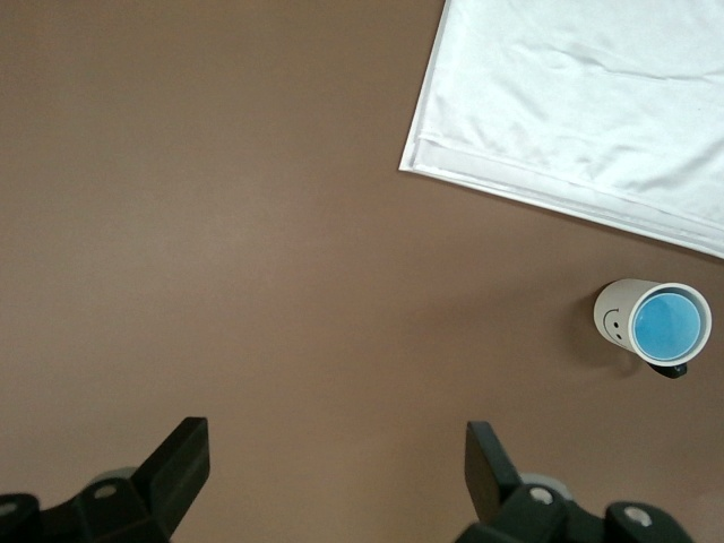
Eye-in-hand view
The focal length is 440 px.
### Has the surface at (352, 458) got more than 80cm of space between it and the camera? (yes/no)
no

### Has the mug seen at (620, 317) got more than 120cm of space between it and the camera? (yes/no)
no

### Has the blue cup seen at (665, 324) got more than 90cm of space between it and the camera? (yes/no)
no

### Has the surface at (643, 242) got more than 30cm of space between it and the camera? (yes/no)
yes

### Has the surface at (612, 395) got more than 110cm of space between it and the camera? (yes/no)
no

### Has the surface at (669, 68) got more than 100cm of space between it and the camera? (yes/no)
no

